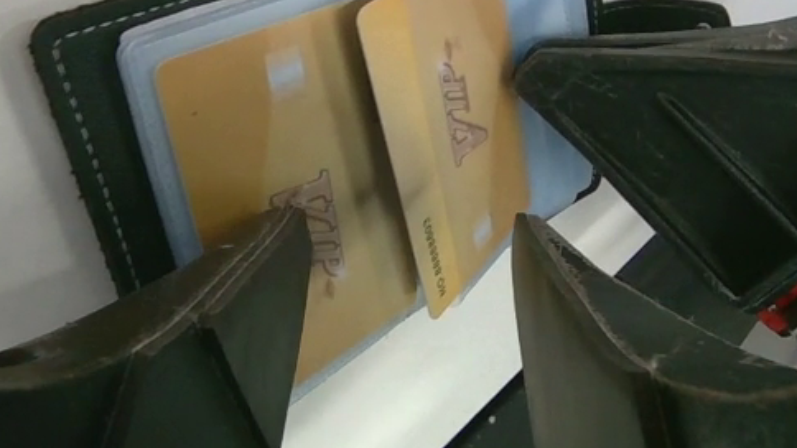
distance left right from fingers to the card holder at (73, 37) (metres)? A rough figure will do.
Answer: Left 0.05 m.
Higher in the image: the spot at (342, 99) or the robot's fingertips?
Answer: The spot at (342, 99).
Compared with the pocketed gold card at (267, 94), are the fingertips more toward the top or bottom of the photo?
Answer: Bottom.
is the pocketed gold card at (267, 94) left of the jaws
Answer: Yes.
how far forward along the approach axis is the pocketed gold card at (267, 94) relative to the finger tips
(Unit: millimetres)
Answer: 17 mm.
